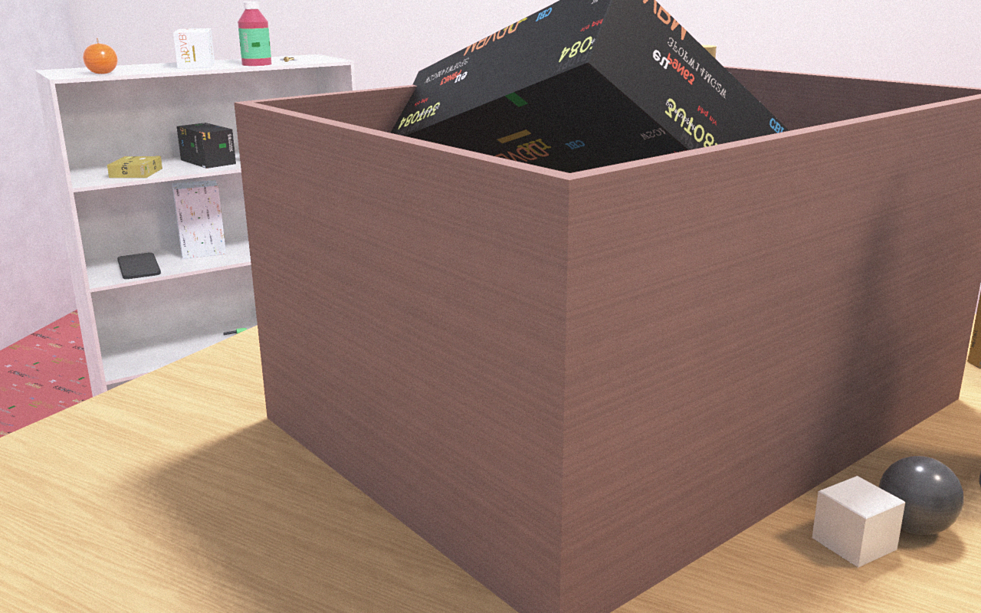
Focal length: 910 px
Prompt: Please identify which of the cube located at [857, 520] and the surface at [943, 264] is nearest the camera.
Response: cube located at [857, 520]

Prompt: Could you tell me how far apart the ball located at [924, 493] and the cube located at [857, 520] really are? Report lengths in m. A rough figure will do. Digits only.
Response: 0.04

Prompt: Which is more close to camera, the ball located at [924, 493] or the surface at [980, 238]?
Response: ball located at [924, 493]

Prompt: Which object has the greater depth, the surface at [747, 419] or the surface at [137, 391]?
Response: surface at [137, 391]

